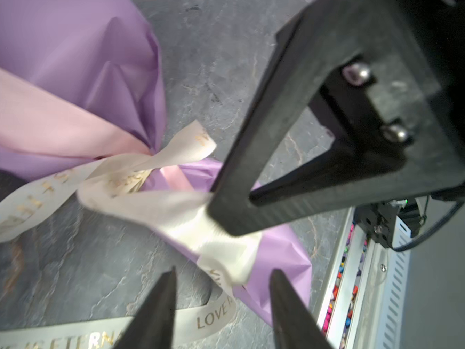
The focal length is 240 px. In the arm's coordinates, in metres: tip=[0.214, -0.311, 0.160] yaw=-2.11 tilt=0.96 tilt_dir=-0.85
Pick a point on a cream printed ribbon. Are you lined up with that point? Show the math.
Cream printed ribbon: at (49, 341)
Spot straight below the gripper: (151, 276)
Gap right in the picture ≈ -0.070 m
Gap up in the picture ≈ -0.039 m
Picture right, in the arm's axes = (cos(yaw), sin(yaw)) = (cos(-2.11), sin(-2.11)) = (-0.513, -0.858)
Picture up, in the arm's axes = (-sin(yaw), cos(yaw)) = (0.858, -0.513)
Move = gap right * picture right + gap up * picture up = -0.070 * (-0.513, -0.858) + (-0.039) * (0.858, -0.513) = (0.002, 0.080) m
Goal = tip + move = (0.214, -0.311) + (0.002, 0.080) = (0.216, -0.231) m
Distance to move = sqrt(0.002^2 + 0.080^2) = 0.080 m
Lined up (within 0.02 m)? 0.080 >= 0.02, so no
